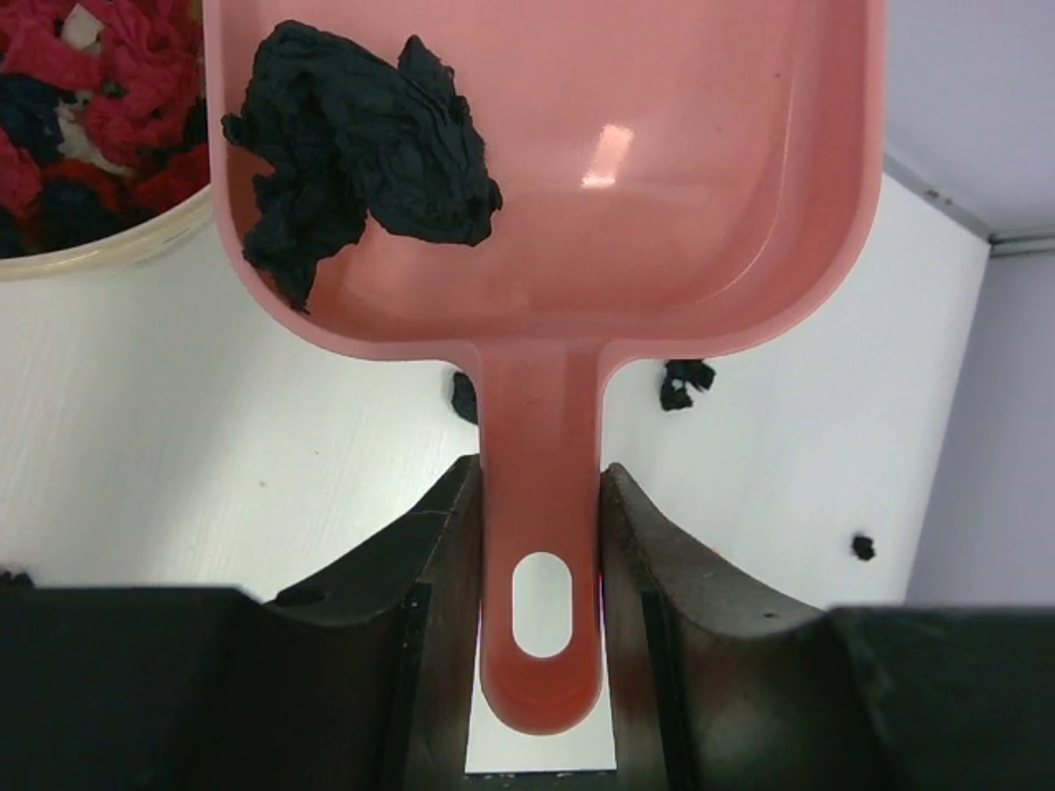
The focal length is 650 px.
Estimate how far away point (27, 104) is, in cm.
35.4
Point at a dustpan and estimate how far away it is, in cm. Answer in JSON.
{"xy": [686, 147], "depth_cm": 15.6}
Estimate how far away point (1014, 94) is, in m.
0.623
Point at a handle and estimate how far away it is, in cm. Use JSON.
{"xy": [536, 391], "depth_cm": 13.2}
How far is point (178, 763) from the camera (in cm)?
3.1
